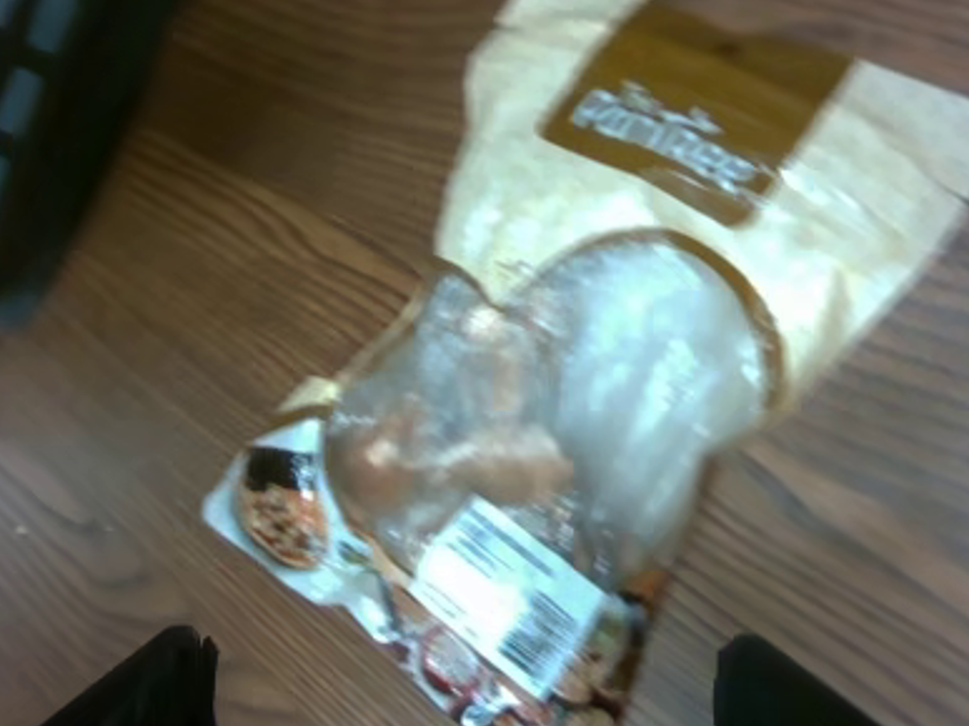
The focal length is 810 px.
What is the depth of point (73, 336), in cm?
37.9
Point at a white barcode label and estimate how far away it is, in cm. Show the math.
Location: (497, 584)
Edge pixels: (434, 539), (574, 649)
Size in pixels = sqrt((574 - 434)^2 + (649 - 539)^2) = 178 px
Real size ≈ 5.0 cm
Distance from the camera = focal length * real size / size in pixels = 810 * 5.0 / 178 = 22.8 cm
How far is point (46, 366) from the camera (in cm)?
38.7
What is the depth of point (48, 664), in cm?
36.1
